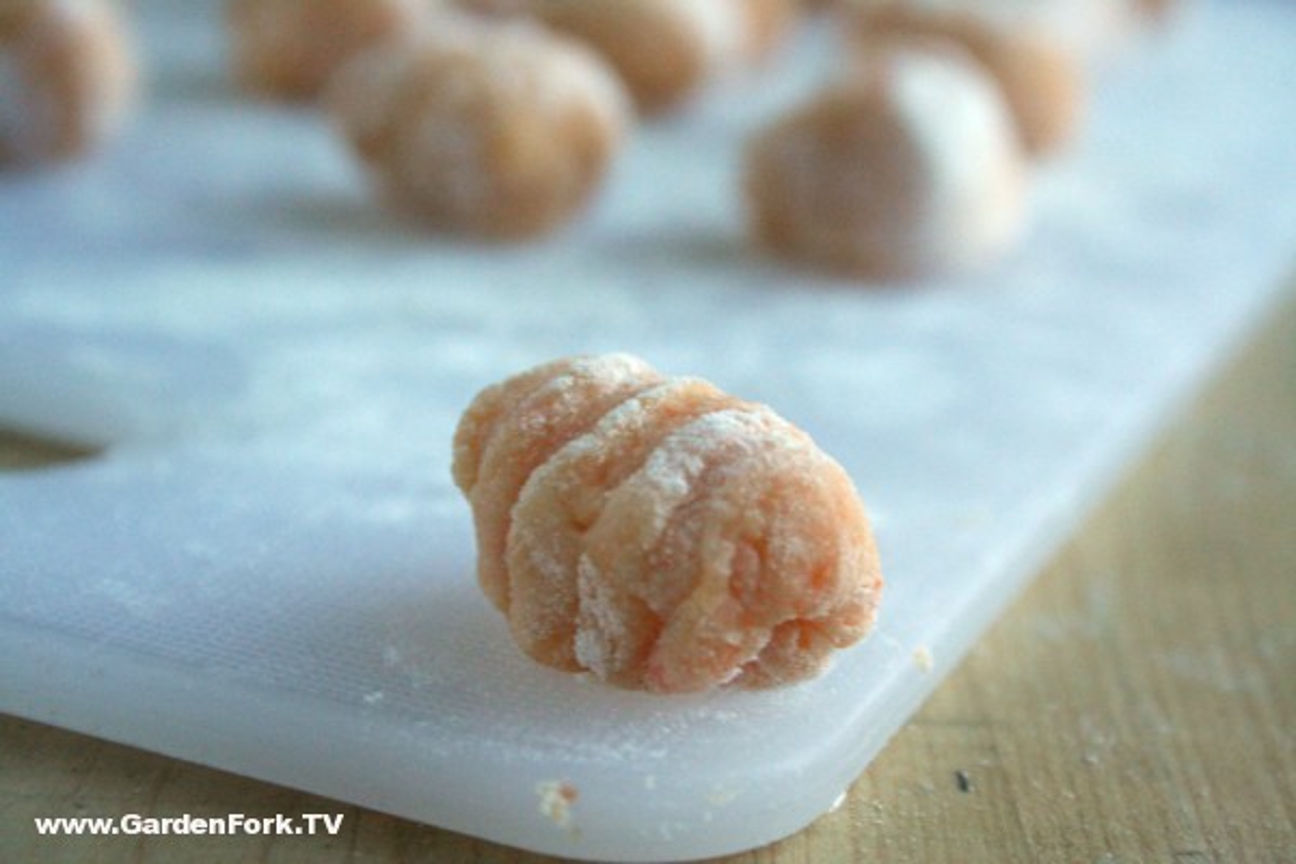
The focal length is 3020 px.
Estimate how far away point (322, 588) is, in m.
0.205
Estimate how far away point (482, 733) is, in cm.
18.6
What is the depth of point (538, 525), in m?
0.187
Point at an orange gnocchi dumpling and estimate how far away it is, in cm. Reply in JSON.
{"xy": [662, 528], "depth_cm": 18.2}
